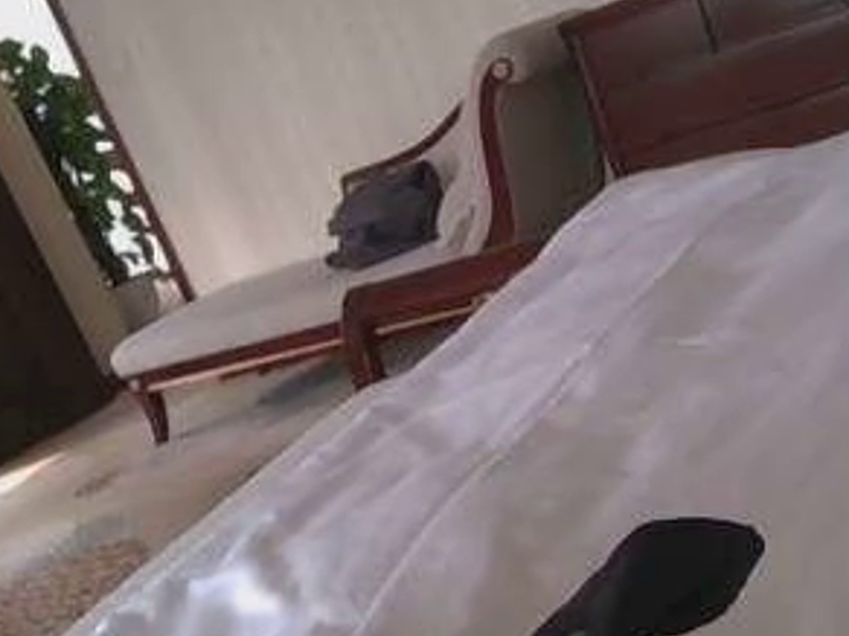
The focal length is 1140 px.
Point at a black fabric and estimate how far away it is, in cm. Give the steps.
Location: (382, 219)
Opposite edges: (336, 235), (441, 193)
Size in pixels = sqrt((441 - 336)^2 + (235 - 193)^2) = 113 px
Real size ≈ 36.5 cm
Depth = focal length * real size / size in pixels = 1140 * 36.5 / 113 = 368.2 cm
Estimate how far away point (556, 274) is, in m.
1.32
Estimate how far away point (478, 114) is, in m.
3.07
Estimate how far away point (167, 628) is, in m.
0.74
